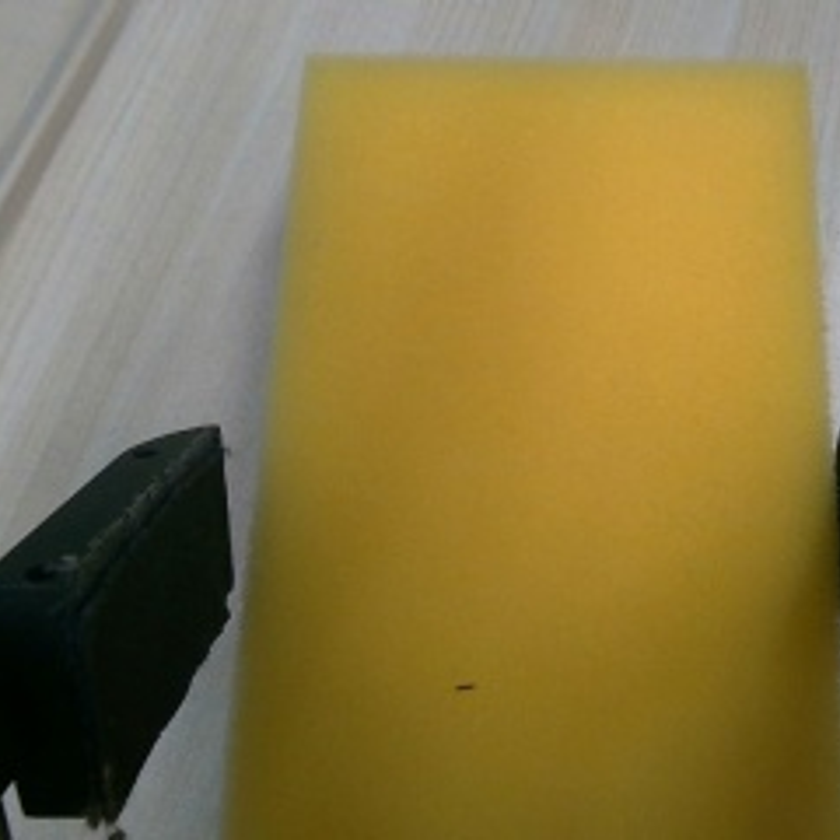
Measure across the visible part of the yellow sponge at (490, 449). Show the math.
Actual size ≈ 6.7 cm
Edge pixels: (267, 449), (827, 449)
Size in pixels = 827 - 267 = 560 px
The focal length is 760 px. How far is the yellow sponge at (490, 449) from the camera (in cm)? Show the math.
Depth = focal length · actual size / size in pixels = 760 · 6.7 / 560 = 9.1 cm
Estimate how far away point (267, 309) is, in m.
0.13
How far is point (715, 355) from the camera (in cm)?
9.3
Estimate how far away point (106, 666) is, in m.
0.07
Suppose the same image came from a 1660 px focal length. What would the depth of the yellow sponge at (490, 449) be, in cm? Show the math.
Depth = focal length · actual size / size in pixels = 1660 · 6.7 / 560 = 19.9 cm
